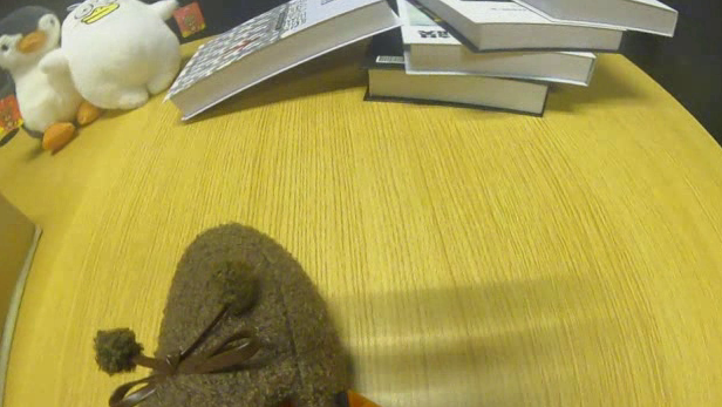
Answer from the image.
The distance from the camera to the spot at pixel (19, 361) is 0.207 m.
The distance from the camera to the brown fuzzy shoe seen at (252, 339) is 0.131 m.
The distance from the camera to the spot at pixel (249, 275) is 0.157 m.
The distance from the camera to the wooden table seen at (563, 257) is 0.219 m.
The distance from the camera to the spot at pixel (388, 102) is 0.336 m.
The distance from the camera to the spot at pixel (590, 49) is 0.256 m.
